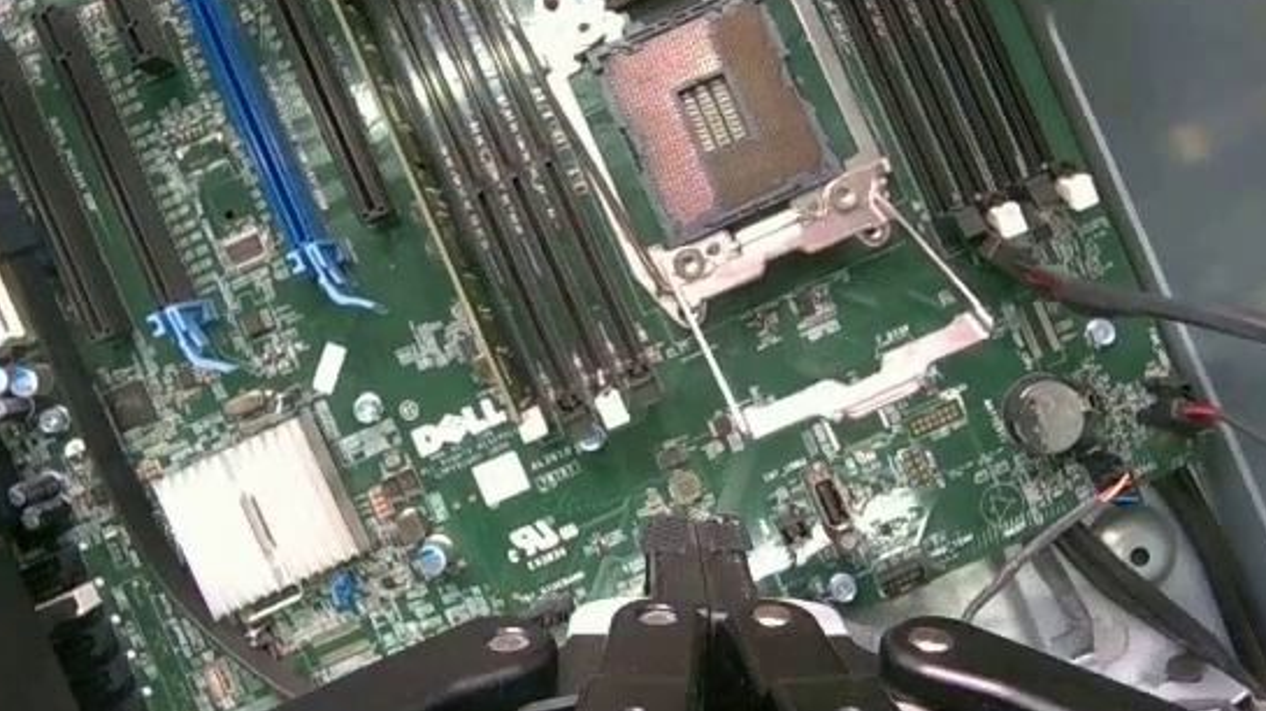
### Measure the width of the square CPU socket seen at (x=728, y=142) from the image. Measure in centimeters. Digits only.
5

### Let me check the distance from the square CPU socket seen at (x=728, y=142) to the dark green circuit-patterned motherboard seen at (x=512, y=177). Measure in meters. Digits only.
0.06

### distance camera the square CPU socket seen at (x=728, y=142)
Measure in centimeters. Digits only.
25

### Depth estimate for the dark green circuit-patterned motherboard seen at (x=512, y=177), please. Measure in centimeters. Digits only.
25

